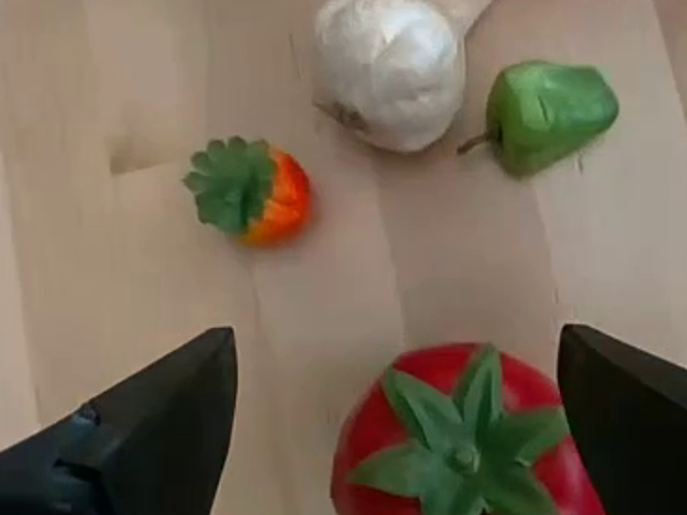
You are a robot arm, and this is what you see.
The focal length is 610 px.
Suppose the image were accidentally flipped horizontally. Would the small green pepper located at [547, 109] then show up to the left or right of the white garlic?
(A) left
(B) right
(A)

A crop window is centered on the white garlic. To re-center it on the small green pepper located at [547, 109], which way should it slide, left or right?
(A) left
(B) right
(B)

